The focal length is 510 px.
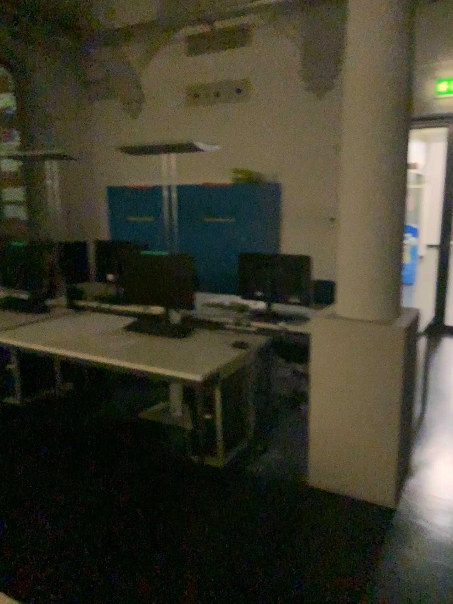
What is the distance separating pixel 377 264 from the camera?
8.27 feet

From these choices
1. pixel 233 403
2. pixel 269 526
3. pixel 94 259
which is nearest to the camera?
pixel 269 526

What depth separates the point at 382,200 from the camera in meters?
2.46

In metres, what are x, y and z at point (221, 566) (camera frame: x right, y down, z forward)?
(-0.02, 1.18, 2.21)

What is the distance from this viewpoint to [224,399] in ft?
9.72

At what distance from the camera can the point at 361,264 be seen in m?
2.58

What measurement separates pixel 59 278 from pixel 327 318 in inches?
104

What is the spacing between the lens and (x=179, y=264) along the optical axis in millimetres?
3279

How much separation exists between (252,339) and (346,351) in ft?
2.23

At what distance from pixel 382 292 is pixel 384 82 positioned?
991 millimetres

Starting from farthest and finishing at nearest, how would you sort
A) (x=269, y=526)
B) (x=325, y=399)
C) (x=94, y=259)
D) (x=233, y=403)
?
(x=94, y=259), (x=233, y=403), (x=325, y=399), (x=269, y=526)

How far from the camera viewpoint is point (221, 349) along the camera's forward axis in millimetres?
2904

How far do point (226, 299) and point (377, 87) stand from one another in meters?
2.07

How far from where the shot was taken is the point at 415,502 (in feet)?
8.60

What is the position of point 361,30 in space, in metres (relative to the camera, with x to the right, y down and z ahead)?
(0.64, -1.26, 2.41)

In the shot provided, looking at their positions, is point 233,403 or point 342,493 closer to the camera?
point 342,493

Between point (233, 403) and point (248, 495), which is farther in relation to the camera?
point (233, 403)

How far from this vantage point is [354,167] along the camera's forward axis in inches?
98.2

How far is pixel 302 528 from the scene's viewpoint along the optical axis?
2.43 meters

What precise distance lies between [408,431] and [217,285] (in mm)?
2264

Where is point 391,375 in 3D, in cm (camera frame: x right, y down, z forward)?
(81, 39, 249)

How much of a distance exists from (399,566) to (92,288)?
2.98 metres

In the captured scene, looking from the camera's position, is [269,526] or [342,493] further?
[342,493]
